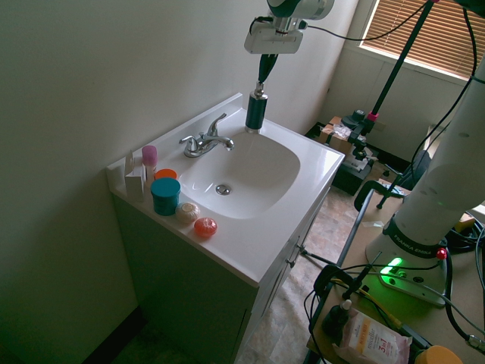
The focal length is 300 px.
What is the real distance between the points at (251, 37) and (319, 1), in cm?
20.0
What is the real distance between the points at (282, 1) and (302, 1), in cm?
4.7
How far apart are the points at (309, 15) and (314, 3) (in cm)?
3.2
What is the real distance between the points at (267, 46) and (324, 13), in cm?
18.2
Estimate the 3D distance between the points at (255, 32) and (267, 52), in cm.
8.3
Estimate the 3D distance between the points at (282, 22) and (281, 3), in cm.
14.2
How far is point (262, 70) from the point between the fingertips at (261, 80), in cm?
4.1
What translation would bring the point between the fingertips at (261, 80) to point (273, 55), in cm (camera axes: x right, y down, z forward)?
3.4, -5.7, -5.9
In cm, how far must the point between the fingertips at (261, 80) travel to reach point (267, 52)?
10.7
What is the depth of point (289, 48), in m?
0.933
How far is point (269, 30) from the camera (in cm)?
84.0
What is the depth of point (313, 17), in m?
0.762
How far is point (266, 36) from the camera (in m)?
0.850
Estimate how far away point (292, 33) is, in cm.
89.0
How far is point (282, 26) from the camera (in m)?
0.832
